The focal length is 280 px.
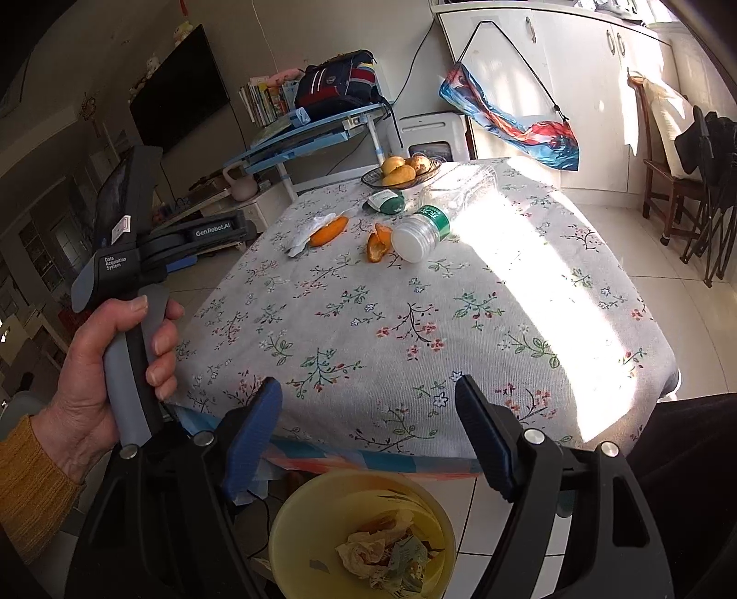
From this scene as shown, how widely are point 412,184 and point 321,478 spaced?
450mm

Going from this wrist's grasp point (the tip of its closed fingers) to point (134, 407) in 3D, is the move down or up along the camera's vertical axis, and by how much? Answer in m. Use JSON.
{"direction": "down", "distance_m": 0.027}

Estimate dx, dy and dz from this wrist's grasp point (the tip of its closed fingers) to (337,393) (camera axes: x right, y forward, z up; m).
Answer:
(-0.021, 0.051, -0.019)

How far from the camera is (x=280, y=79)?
1104 millimetres

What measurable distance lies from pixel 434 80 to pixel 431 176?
3.544 ft

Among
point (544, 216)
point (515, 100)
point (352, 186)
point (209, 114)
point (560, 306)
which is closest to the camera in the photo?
point (560, 306)

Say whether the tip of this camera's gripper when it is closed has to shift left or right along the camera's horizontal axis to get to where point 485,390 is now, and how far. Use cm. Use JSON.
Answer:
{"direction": "right", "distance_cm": 6.6}

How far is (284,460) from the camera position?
1.095ft

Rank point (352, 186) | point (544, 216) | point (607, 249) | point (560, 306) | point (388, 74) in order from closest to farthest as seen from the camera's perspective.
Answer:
point (560, 306)
point (607, 249)
point (544, 216)
point (352, 186)
point (388, 74)

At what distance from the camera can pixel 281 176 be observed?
4.794 feet

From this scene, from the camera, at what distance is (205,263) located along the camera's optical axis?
1.811 m

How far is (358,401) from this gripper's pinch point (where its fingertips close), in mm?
51

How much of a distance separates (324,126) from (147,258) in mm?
1067

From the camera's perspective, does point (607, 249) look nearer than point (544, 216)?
Yes

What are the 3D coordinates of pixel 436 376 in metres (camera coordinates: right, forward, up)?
(0.042, 0.167, -0.041)

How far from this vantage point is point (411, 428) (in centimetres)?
16.2

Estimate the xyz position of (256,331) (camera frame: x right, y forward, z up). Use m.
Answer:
(-0.109, 0.261, -0.022)

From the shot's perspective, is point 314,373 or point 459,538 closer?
point 314,373

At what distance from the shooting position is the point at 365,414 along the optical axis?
0.561 ft

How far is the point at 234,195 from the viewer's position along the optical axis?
1443 mm

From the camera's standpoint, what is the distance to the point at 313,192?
1.898ft

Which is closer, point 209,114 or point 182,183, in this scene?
point 209,114

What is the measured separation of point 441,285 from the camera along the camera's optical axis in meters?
0.232

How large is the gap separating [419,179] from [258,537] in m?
0.785

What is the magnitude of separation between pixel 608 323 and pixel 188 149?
2.546 m

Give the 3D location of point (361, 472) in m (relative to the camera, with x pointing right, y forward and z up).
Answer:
(-0.008, 0.288, -0.188)

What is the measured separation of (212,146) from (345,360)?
2.182m
